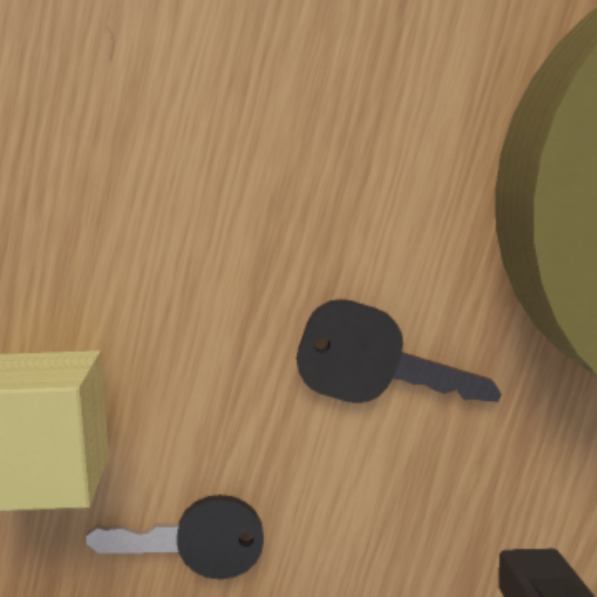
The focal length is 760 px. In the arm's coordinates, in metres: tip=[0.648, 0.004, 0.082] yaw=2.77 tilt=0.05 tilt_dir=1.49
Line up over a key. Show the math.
Key: pixel (194, 538)
Spot straight below the gripper: (208, 414)
Gap right in the picture: about -0.004 m
Gap up in the picture: about -0.033 m
Picture right, in the arm's axes = (cos(yaw), sin(yaw)) = (cos(2.77), sin(2.77)) = (-0.932, 0.363)
Picture up, in the arm's axes = (-sin(yaw), cos(yaw)) = (-0.363, -0.932)
Move = gap right * picture right + gap up * picture up = -0.004 * (-0.932, 0.363) + (-0.033) * (-0.363, -0.932) = (0.016, 0.029) m
Goal = tip + move = (0.648, 0.004) + (0.016, 0.029) = (0.664, 0.033) m
Length of the move = sqrt(0.016^2 + 0.029^2) = 0.033 m
Lined up already (within 0.02 m)? 0.033 >= 0.02, so no
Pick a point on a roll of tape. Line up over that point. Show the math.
Roll of tape: pixel (566, 214)
Spot straight below the gripper: (208, 414)
Gap right in the picture: about 0.078 m
Gap up in the picture: about 0.052 m
Picture right, in the arm's axes = (cos(yaw), sin(yaw)) = (cos(2.77), sin(2.77)) = (-0.932, 0.363)
Picture up, in the arm's axes = (-sin(yaw), cos(yaw)) = (-0.363, -0.932)
Move = gap right * picture right + gap up * picture up = 0.078 * (-0.932, 0.363) + 0.052 * (-0.363, -0.932) = (-0.092, -0.020) m
Goal = tip + move = (0.648, 0.004) + (-0.092, -0.020) = (0.556, -0.016) m
Length of the move = sqrt((-0.092)^2 + (-0.020)^2) = 0.094 m
Lined up already (within 0.02 m)? 0.094 >= 0.02, so no
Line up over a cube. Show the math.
Cube: pixel (30, 431)
Spot straight below the gripper: (208, 414)
Gap right in the picture: about -0.037 m
Gap up in the picture: about 0.008 m (measured in the arm's xy plane; from this camera angle, the point appears below the landing spot)
Picture right, in the arm's axes = (cos(yaw), sin(yaw)) = (cos(2.77), sin(2.77)) = (-0.932, 0.363)
Picture up, in the arm's axes = (-sin(yaw), cos(yaw)) = (-0.363, -0.932)
Move = gap right * picture right + gap up * picture up = -0.037 * (-0.932, 0.363) + 0.008 * (-0.363, -0.932) = (0.032, -0.021) m
Goal = tip + move = (0.648, 0.004) + (0.032, -0.021) = (0.680, -0.017) m
Length of the move = sqrt(0.032^2 + (-0.021)^2) = 0.038 m
Lined up already (within 0.02 m)? 0.038 >= 0.02, so no
